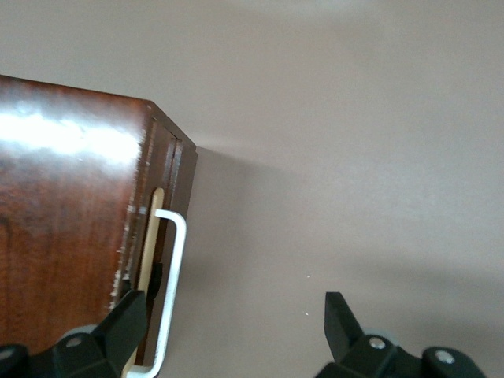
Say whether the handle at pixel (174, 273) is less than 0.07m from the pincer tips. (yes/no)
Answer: No.
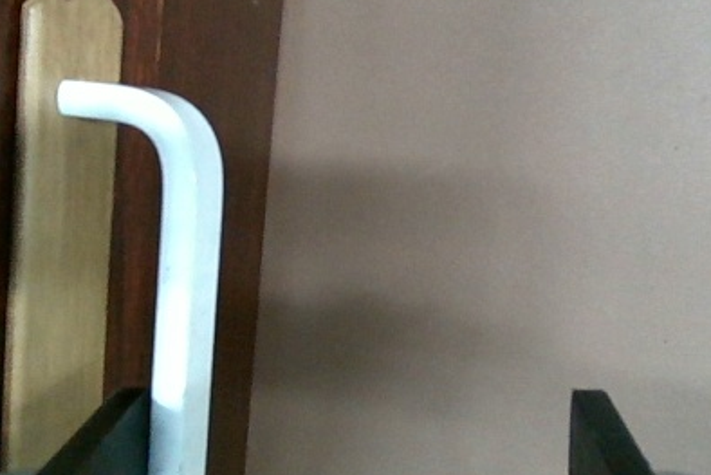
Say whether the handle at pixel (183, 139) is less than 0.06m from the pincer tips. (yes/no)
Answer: No.
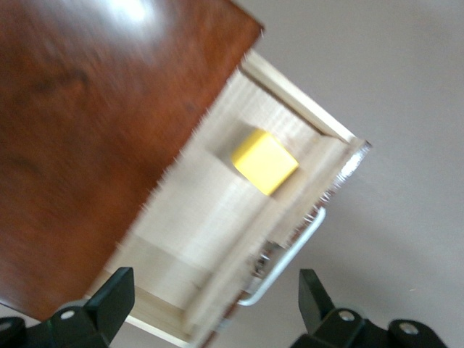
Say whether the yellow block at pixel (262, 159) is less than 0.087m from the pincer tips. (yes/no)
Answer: No.
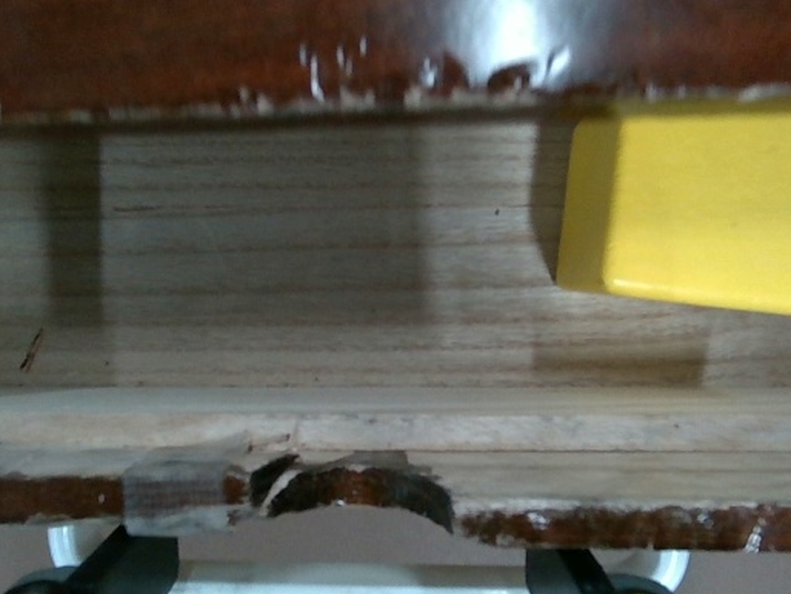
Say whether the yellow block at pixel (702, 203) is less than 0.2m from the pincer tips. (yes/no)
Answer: Yes.
